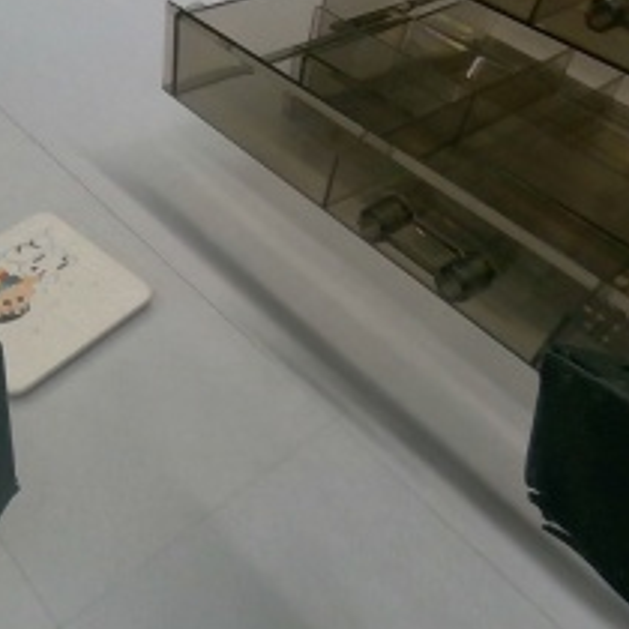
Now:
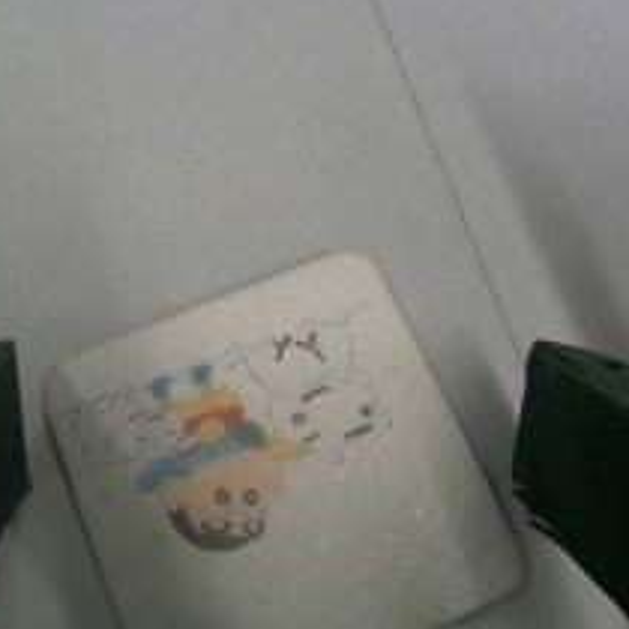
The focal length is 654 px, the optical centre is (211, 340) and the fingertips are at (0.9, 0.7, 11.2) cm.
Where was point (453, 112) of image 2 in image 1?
[77, 162]
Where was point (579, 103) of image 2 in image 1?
[134, 147]
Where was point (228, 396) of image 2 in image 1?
out of view
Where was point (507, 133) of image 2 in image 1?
[105, 163]
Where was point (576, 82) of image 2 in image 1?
[131, 141]
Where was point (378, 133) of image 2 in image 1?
[43, 174]
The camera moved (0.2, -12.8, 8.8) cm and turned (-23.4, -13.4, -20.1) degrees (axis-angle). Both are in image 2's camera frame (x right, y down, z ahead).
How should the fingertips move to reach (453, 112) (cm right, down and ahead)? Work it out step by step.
Same point in image 1: (77, 162)
Lens distortion: small
Without the rotation = (77, 162) rotated by (23.4, 13.4, 20.1) degrees = (357, -192)
Shift in y = -192 - 112 = -304 px
Pixels from centre = -192 - 340 = -532 px
Depth = (focal length * move down - pixels from centre * move ahead) / shift = (654 * (-12.8) - (-532) * 8.8) / (-304) = (-8371.2 - (-4681.6)) / (-304) = -3689.6 / (-304) = 12.1 cm
Right of the camera = (x - centre x) * depth / focal length = (453 - 211) * 12.1 / 654 = 4.5 cm
Down from the camera = (y - centre y) * depth / focal length = (112 - 340) * 12.1 / 654 = -4.2 cm
Offset = (right, down, depth) - fingertips = (4.5, -4.2, 12.1) - (0.9, 0.7, 11.2) = (3.6, -4.9, 0.9) cm
Between the fingers? no
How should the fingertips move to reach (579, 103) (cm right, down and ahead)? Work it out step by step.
Same point in image 1: (134, 147)
Lens distortion: small
Without the rotation = (134, 147) rotated by (23.4, 13.4, 20.1) degrees = (433, -196)
Shift in y = -196 - 103 = -299 px
Pixels from centre = -196 - 340 = -536 px
Depth = (focal length * move down - pixels from centre * move ahead) / shift = (654 * (-12.8) - (-536) * 8.8) / (-299) = (-8371.2 - (-4716.8)) / (-299) = -3654.4 / (-299) = 12.2 cm
Right of the camera = (x - centre x) * depth / focal length = (579 - 211) * 12.2 / 654 = 6.9 cm
Down from the camera = (y - centre y) * depth / focal length = (103 - 340) * 12.2 / 654 = -4.4 cm
Offset = (right, down, depth) - fingertips = (6.9, -4.4, 12.2) - (0.9, 0.7, 11.2) = (6.0, -5.1, 1.0) cm
Between the fingers? no
